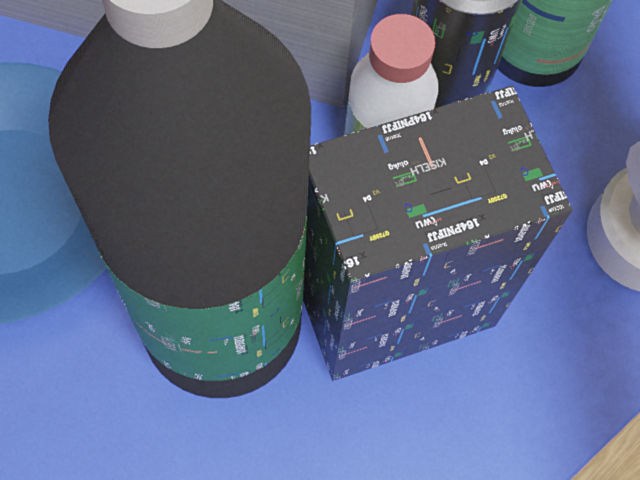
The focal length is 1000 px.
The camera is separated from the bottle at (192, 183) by 12 in.
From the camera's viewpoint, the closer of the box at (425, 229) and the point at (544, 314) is the box at (425, 229).
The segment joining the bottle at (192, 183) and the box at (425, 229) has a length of 5 in.
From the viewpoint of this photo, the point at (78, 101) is 12 in away.
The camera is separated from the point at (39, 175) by 23 in.
